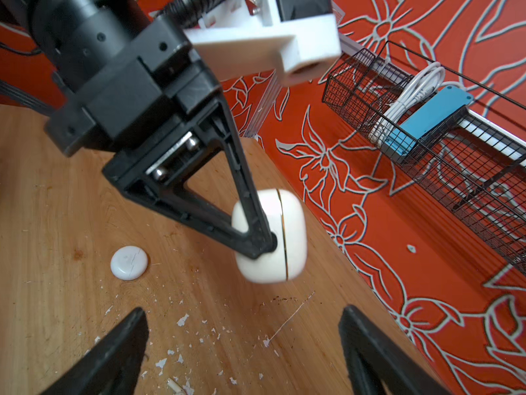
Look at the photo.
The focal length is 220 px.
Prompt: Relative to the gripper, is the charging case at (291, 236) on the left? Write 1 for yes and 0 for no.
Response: 0

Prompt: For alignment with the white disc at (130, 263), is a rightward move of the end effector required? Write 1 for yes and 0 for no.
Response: 0

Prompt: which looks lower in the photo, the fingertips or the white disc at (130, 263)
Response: the fingertips

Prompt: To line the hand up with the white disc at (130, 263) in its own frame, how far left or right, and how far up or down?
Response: left by 164 mm, down by 147 mm

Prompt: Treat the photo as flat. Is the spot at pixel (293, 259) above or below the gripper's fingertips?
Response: above

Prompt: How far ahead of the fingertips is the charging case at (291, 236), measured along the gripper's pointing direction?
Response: 43 mm

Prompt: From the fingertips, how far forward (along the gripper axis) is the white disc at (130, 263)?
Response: 185 mm

